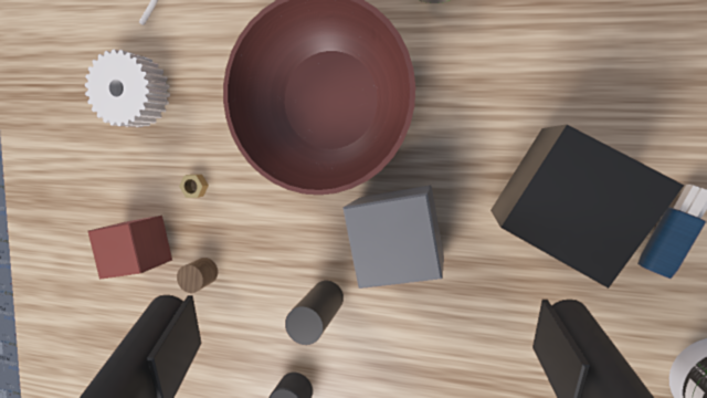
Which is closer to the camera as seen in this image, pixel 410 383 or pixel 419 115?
pixel 419 115

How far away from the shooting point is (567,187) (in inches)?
7.95

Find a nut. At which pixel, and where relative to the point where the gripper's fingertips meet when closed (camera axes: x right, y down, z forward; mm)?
(188, 188), offset (-122, -46, 173)

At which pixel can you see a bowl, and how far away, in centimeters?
(318, 94), 27.7 centimeters

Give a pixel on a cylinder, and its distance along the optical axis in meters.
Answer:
(314,313), 0.247 meters

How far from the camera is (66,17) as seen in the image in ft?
1.036

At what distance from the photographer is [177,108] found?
1.001ft

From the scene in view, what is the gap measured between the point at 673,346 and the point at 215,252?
29.9 centimetres

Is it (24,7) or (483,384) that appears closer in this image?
(483,384)

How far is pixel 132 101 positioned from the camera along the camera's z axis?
28.7cm

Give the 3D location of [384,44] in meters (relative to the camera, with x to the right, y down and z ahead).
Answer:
(0.018, -0.090, 0.249)

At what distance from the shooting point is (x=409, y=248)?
232 mm

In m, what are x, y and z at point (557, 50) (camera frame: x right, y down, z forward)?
(0.117, -0.086, 0.247)

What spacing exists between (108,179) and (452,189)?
0.254 metres

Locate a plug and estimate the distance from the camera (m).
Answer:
[675,233], 0.233 m

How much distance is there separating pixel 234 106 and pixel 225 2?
0.080 metres

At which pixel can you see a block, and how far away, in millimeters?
[394, 238], 233 millimeters

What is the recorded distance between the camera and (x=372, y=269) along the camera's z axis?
0.238 m

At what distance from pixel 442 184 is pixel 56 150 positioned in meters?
0.294

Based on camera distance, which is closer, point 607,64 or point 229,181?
point 607,64

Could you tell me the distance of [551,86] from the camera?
0.250 m

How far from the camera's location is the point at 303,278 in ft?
0.984

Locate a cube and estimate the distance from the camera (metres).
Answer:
(583, 202), 0.201 metres
